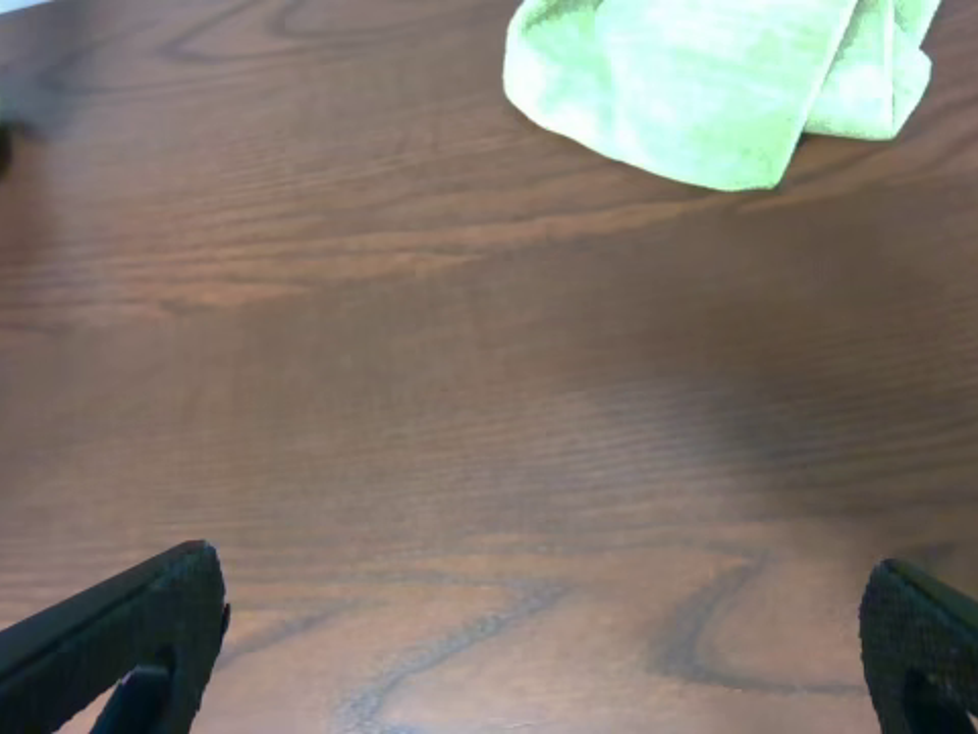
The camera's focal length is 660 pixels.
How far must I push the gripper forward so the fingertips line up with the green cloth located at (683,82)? approximately 0.322 m
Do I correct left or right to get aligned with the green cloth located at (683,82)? right
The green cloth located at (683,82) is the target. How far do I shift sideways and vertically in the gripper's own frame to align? right 0.076 m; up 0.062 m
